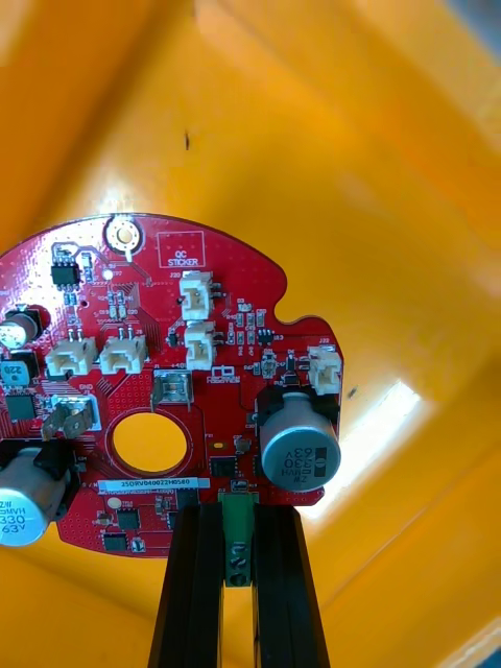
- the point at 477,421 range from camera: 22 cm
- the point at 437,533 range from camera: 23 cm
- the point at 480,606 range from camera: 20 cm
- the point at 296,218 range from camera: 19 cm
